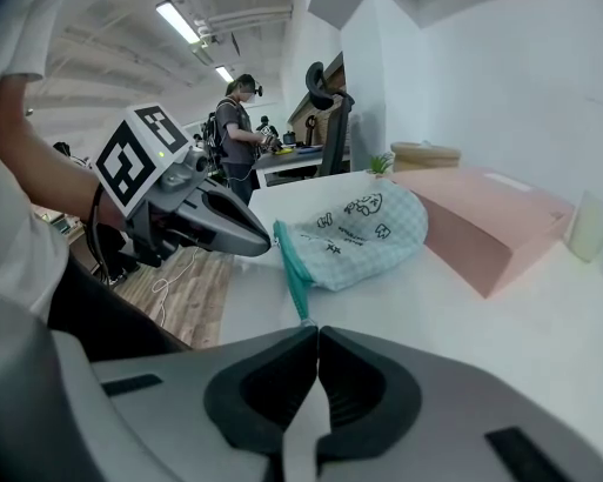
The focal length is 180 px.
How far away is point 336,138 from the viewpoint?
22.90 inches

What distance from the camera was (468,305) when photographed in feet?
0.388

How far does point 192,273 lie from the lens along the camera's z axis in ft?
4.264

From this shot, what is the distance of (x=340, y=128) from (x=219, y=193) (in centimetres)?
54.3

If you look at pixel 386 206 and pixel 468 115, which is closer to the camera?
pixel 386 206

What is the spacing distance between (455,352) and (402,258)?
0.106 m

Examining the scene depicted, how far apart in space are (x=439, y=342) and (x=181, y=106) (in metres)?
5.533

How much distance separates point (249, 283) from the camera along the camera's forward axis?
0.198m

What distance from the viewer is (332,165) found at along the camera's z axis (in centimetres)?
64.6

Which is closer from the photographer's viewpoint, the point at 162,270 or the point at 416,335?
the point at 416,335

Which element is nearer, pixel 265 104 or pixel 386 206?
pixel 386 206

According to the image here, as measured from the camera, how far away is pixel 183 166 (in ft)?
0.533

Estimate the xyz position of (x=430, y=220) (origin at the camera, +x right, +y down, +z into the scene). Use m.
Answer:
(0.151, -0.025, 0.177)

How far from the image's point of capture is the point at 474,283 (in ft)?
0.421

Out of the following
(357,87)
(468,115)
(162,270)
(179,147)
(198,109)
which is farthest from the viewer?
(198,109)

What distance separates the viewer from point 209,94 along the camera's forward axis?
3329 millimetres

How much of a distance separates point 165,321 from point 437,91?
1.788 meters

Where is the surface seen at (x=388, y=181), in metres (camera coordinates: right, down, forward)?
(0.100, -0.070, 0.186)

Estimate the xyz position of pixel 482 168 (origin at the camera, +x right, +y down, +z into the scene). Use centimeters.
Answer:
(40.7, -16.8, 26.8)

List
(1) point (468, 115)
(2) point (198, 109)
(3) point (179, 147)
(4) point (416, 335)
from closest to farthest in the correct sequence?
1. (4) point (416, 335)
2. (3) point (179, 147)
3. (1) point (468, 115)
4. (2) point (198, 109)

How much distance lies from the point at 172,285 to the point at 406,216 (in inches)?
61.62

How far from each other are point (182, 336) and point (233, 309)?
1.017m

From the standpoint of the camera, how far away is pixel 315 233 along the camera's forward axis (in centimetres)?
23.8
